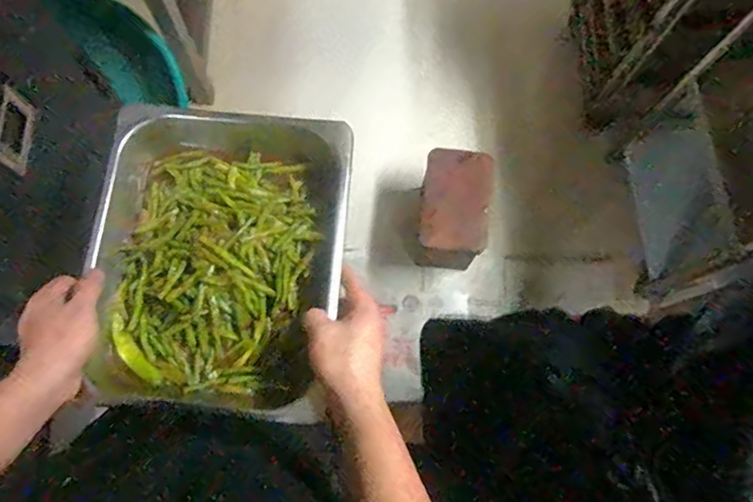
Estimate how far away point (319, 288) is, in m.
0.57
